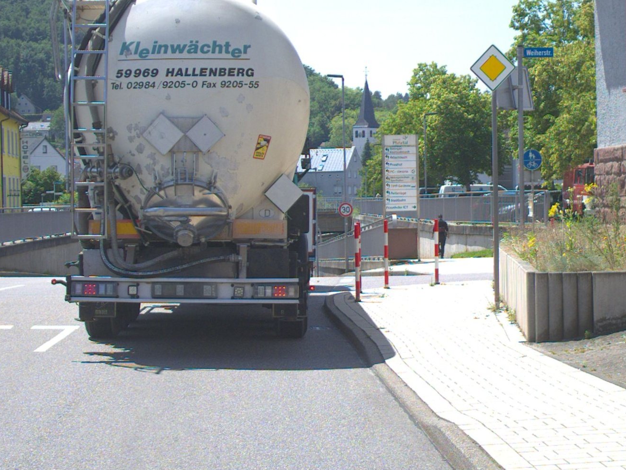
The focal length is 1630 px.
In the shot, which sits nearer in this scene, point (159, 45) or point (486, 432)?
point (486, 432)

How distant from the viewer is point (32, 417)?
1187 cm

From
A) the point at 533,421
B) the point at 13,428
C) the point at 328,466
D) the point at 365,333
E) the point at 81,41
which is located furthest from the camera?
the point at 365,333

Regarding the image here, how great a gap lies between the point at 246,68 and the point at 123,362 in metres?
3.09

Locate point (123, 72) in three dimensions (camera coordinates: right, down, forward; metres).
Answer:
(-1.85, -1.57, 15.99)

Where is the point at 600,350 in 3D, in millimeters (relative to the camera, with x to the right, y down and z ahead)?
(2633, 1053, 14908)

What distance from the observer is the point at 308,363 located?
52.6 ft

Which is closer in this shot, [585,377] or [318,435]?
[318,435]

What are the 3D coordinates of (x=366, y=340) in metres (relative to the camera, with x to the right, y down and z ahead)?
(0.60, 1.16, 18.14)

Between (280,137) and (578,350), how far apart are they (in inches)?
143

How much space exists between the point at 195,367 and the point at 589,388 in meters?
4.54

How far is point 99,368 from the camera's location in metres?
15.6

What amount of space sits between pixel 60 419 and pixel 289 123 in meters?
5.27

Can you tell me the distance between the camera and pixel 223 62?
626 inches

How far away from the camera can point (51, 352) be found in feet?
56.0

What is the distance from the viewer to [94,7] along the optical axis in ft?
54.9

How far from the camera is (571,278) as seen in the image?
50.6 feet

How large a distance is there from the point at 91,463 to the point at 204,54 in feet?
22.6

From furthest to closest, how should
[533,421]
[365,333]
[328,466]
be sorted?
[365,333], [533,421], [328,466]

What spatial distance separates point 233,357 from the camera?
16.5 meters

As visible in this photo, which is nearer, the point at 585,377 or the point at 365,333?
the point at 585,377

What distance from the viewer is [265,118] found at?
16.1 meters

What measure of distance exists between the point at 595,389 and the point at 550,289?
11.0 feet
